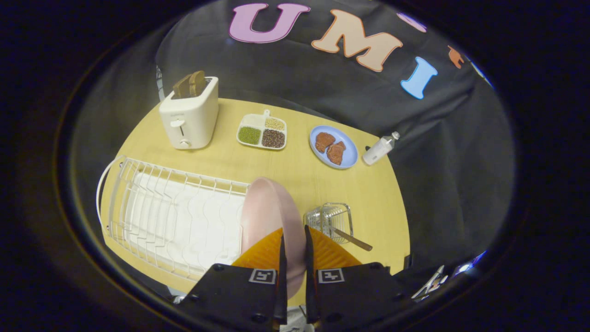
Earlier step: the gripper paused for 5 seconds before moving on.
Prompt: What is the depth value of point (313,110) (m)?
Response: 0.696

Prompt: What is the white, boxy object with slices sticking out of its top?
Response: It is a toaster with bread in it.

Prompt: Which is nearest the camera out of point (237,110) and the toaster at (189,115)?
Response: toaster at (189,115)

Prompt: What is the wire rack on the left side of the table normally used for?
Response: Drying dishes

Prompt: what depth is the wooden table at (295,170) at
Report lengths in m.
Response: 0.431

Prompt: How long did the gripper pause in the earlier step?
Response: 5 seconds

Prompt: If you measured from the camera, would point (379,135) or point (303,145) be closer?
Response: point (303,145)

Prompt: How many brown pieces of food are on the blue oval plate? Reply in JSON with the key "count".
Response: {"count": 2}

